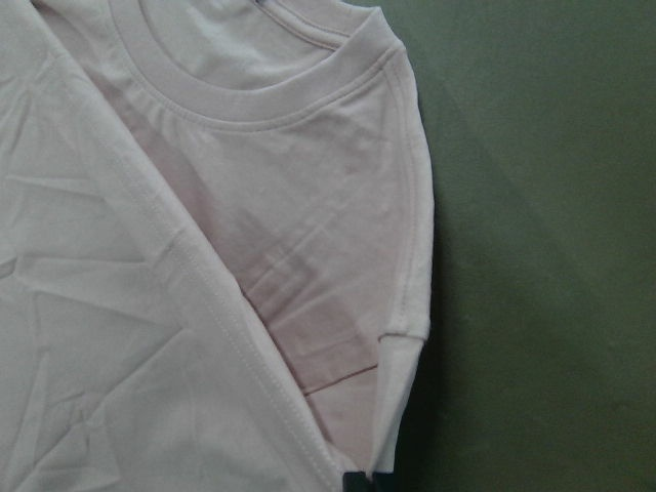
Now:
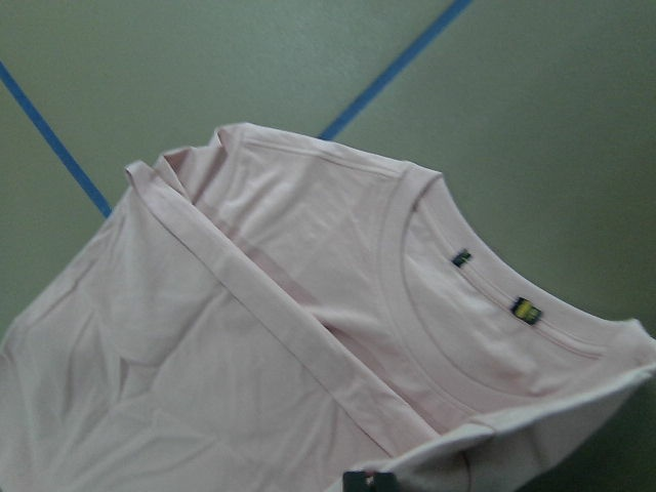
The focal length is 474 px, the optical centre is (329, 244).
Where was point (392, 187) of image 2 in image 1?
out of view
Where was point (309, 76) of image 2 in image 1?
out of view
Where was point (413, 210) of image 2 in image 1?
out of view
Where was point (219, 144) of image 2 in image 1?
out of view
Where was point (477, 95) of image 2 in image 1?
out of view
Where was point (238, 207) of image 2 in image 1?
out of view
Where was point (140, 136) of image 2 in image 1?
out of view
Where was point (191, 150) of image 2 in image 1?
out of view
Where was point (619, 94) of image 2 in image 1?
out of view
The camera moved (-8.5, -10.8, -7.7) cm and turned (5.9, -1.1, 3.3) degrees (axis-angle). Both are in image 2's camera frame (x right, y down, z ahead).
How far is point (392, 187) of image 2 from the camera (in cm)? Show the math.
Match in image 1: out of view, so can't triangulate
Estimated depth ~ 33.2 cm
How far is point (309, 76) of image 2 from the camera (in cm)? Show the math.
Match in image 1: out of view, so can't triangulate
Estimated depth ~ 36.0 cm
